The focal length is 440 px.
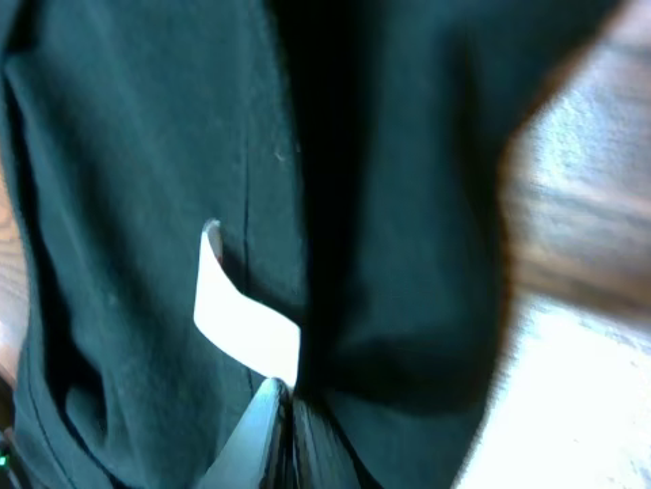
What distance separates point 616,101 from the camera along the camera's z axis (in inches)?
3.46

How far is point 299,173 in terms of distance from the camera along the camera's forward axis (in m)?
0.121

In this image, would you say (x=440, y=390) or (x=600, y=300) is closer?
(x=600, y=300)

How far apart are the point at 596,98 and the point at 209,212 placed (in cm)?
11.0

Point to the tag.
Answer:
(244,319)

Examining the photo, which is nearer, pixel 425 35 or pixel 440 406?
pixel 425 35

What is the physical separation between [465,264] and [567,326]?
0.026m

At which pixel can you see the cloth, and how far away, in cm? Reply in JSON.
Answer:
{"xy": [117, 163], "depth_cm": 17.2}

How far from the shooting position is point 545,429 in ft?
0.378

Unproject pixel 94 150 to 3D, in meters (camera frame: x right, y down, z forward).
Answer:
(-0.097, -0.040, 0.176)

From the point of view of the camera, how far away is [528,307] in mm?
109

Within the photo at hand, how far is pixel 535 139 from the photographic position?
9.7cm

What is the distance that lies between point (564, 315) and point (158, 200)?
0.447 ft

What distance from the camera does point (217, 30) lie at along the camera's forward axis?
12.5cm

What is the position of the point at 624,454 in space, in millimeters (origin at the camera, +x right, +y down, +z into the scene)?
(68, 48, 106)

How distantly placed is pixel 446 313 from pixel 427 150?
0.042 m

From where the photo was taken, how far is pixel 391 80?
10.6 cm

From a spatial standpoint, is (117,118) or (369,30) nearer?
(369,30)

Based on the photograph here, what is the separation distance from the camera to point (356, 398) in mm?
142
